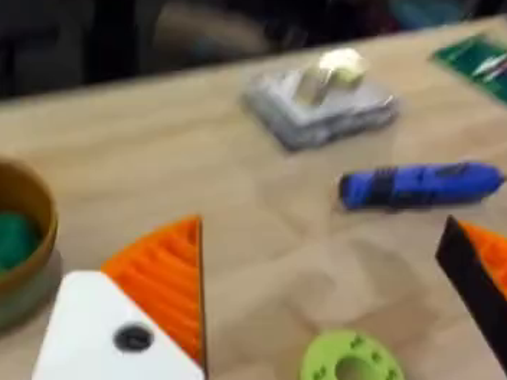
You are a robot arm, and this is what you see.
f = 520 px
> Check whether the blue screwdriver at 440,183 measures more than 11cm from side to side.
No
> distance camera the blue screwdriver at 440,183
59.8cm
